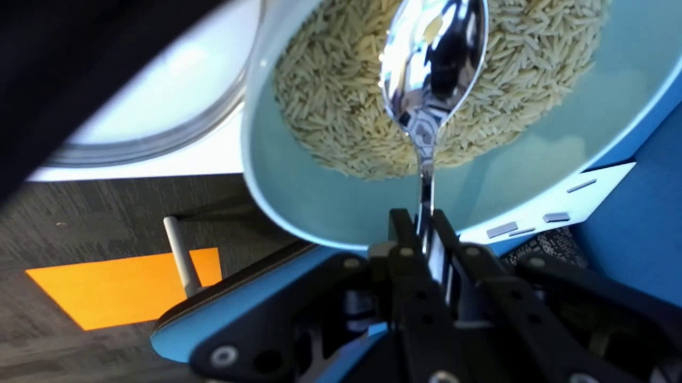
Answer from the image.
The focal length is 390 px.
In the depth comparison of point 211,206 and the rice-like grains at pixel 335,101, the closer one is the rice-like grains at pixel 335,101.
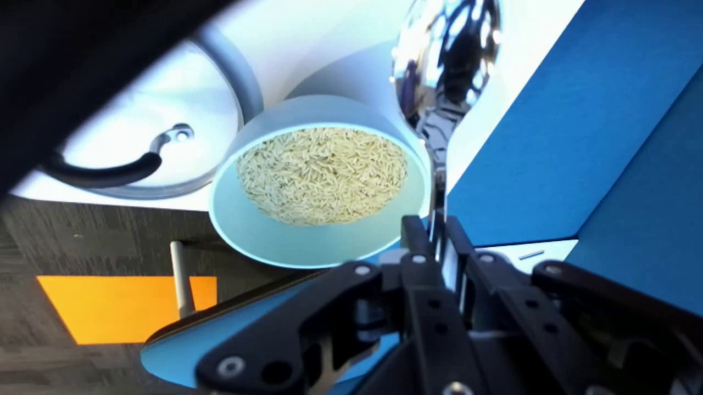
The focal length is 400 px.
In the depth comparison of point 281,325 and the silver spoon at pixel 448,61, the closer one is point 281,325.
